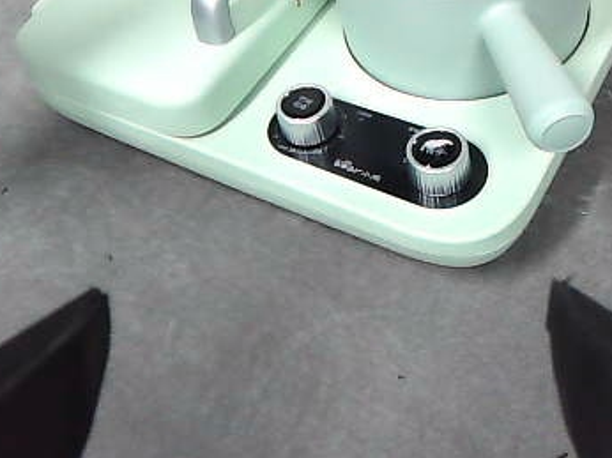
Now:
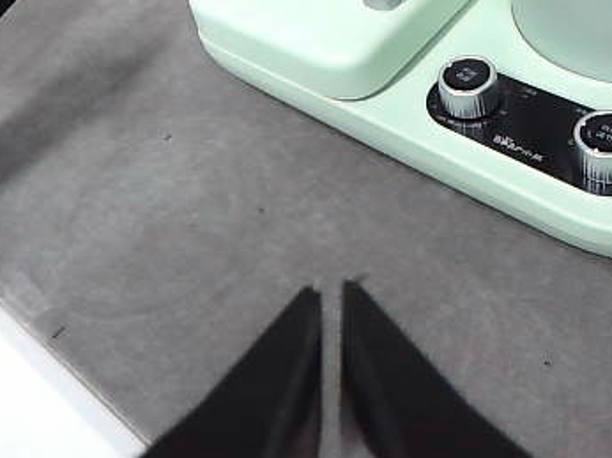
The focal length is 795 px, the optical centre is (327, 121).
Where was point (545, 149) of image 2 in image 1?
[382, 169]
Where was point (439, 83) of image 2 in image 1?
[278, 114]
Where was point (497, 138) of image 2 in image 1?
[338, 162]
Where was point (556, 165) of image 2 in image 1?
[393, 183]
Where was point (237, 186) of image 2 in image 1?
[83, 235]
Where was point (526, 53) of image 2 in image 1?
[359, 78]
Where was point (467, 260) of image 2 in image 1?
[320, 285]
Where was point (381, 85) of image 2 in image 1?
[221, 120]
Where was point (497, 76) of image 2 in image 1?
[333, 102]
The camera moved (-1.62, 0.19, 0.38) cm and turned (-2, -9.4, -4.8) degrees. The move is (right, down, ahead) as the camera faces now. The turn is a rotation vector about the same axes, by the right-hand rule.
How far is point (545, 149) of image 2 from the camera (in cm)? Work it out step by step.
Same point in image 1: (382, 169)
Lens distortion: small
Corrected for the turn = (382, 169) rotated by (2, 9.4, 4.8) degrees = (512, 152)
Disparity in x = 512 − 545 = -33 px
Pixels from centre = 512 − 327 = 185 px
Depth = (focal length × move right − pixels from centre × move ahead) ÷ disparity = (795 × (-1.62) − 185 × 0.38) ÷ (-33) = (-1287.9 − 70.3) ÷ (-33) = -1358.2 ÷ (-33) = 41.2 cm
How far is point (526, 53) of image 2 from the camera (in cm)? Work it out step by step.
Same point in image 1: (359, 78)
Lens distortion: small
Corrected for the turn = (359, 78) rotated by (2, 9.4, 4.8) degrees = (497, 57)
Disparity in x = 497 − 526 = -29 px
Pixels from centre = 497 − 327 = 170 px
Depth = (focal length × move right − pixels from centre × move ahead) ÷ disparity = (795 × (-1.62) − 170 × 0.38) ÷ (-29) = (-1287.9 − 64.6) ÷ (-29) = -1352.5 ÷ (-29) = 46.6 cm
